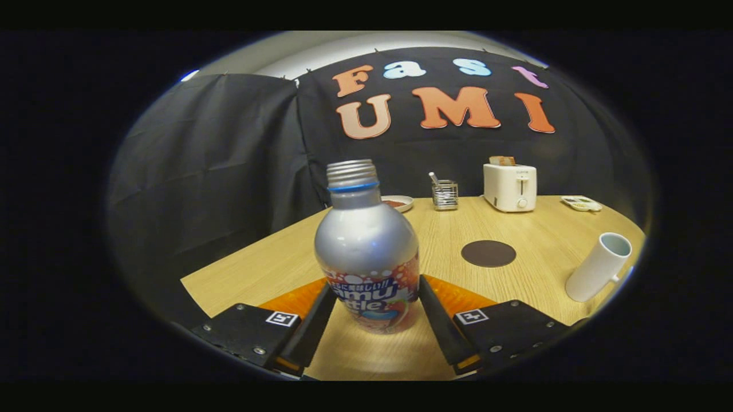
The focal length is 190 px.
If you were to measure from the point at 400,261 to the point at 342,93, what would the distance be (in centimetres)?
110.7

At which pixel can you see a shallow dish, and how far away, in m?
[402,199], 0.626 m

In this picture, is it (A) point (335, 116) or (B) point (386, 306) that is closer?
(B) point (386, 306)

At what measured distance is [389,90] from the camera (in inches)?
25.97

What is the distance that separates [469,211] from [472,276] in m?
0.300

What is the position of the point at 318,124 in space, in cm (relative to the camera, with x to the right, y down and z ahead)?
(-32.6, -60.9, 87.2)

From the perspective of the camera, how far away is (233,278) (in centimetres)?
21.1

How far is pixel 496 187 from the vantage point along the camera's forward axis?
41.0 cm

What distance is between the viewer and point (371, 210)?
0.095 m

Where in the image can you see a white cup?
[598,265]

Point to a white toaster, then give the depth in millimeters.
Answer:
(510, 187), 365 millimeters

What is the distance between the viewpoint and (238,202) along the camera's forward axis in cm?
65.9

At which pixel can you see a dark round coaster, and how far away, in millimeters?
(489,253), 214 millimeters

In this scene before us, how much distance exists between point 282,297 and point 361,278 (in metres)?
0.062

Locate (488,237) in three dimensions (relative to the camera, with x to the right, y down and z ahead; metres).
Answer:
(0.189, 0.063, 0.267)

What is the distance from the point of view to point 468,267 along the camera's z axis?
0.195m

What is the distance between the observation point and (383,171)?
824 millimetres

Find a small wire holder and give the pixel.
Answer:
(445, 194)

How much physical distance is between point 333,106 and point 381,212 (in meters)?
1.048

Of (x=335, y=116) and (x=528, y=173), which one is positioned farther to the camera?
(x=335, y=116)

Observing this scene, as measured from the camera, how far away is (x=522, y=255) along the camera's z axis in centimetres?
18.4

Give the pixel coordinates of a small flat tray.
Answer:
(582, 203)

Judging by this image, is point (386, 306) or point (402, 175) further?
point (402, 175)
